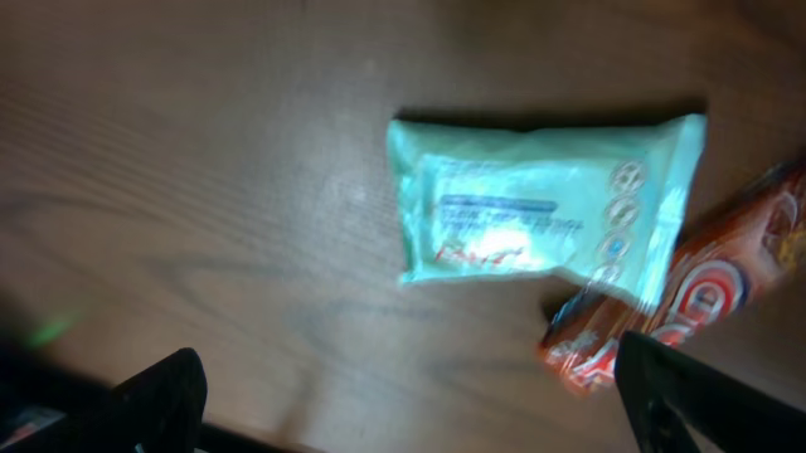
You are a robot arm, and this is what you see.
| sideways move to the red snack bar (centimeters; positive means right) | +15 |
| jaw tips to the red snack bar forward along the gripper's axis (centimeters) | 8 |
